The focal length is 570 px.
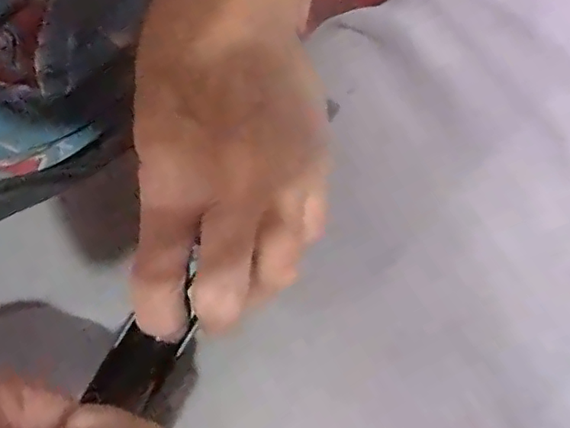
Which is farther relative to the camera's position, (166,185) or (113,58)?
(113,58)

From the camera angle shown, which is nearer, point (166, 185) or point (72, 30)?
point (166, 185)

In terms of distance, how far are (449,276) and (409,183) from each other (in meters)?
0.044

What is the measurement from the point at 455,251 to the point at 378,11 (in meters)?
0.115

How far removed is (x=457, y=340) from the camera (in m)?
0.260

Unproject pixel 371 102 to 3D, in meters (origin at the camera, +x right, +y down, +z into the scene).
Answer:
(0.040, -0.052, 0.265)

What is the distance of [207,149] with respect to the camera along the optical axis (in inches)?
7.30

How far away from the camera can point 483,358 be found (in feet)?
0.854

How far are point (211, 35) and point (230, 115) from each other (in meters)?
0.030

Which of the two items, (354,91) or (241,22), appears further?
(354,91)

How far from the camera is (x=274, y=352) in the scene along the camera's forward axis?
0.826ft

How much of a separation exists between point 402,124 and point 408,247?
55mm

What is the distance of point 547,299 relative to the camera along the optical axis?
0.264 meters

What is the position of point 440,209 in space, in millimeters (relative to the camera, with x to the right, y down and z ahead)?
(69, -3, 265)

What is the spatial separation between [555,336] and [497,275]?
3.3 cm

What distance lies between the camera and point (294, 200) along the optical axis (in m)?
0.205

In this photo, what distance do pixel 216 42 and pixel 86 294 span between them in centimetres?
12.5

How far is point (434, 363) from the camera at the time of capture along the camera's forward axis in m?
0.259

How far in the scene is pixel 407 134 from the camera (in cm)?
26.4

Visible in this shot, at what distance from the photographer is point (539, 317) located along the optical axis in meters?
0.263

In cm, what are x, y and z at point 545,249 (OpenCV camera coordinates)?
(11.3, 1.4, 26.5)
